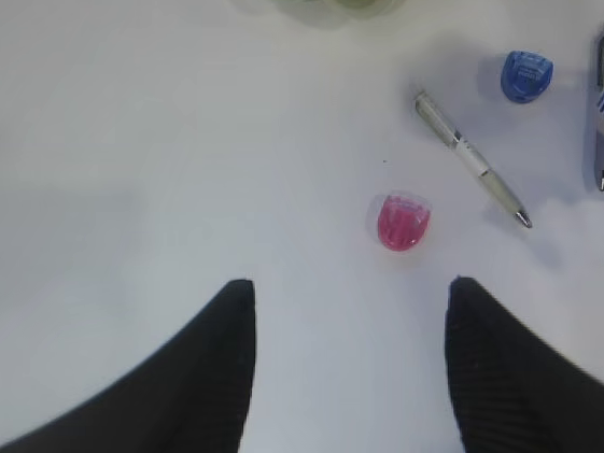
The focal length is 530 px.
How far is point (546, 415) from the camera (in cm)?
6.9
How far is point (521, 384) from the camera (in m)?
0.08
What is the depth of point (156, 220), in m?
0.42
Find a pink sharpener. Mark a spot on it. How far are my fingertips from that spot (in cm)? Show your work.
Where the fingertips would meet: pixel (350, 316), depth ~ 12.0 cm
Pink sharpener: pixel (406, 213), depth ~ 41.0 cm
Ahead = object depth - fingertip depth = 41.0 - 12.0 = 29.0 cm
Right of the fingertips ~ 4.9 cm
Down from the fingertips ~ -0.3 cm
Total distance = sqrt(ahead**2 + right**2 + down**2) = sqrt(29.0**2 + 4.9**2 + (-0.3)**2) = 29.4 cm
